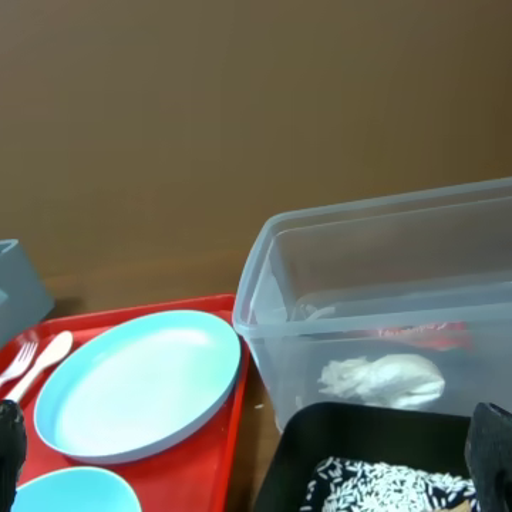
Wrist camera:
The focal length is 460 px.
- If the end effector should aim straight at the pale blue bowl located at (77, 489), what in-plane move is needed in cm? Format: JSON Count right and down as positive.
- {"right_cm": -10.3, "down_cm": 17.5}
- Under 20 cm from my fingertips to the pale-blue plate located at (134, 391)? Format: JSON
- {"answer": false}
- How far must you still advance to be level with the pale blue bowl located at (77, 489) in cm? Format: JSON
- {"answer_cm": 12.2}
